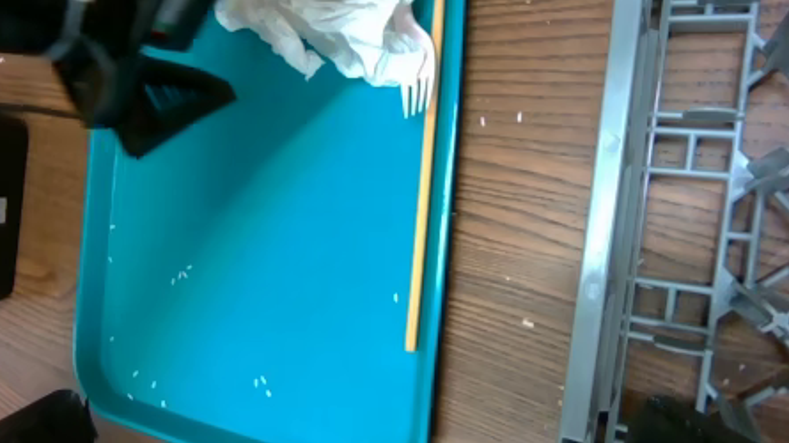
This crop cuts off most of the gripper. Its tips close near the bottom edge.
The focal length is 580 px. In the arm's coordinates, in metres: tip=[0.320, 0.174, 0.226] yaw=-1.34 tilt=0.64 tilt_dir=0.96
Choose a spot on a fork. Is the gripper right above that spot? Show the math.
Fork: at (421, 85)
Going straight down, the gripper lands at: (556, 295)
Gap right in the picture ≈ -0.073 m
Gap up in the picture ≈ 0.117 m
Picture right, in the arm's axes = (cos(yaw), sin(yaw)) = (cos(-1.34), sin(-1.34)) = (0.229, -0.973)
Picture up, in the arm's axes = (-sin(yaw), cos(yaw)) = (0.973, 0.229)
Move = gap right × picture right + gap up × picture up = -0.073 × (0.229, -0.973) + 0.117 × (0.973, 0.229) = (0.097, 0.098) m
New position = tip + move = (0.320, 0.174) + (0.097, 0.098) = (0.417, 0.272) m
Length of the move = √(0.097² + 0.098²) = 0.138 m
Lined up (within 0.02 m)? 0.138 ≥ 0.02, so no
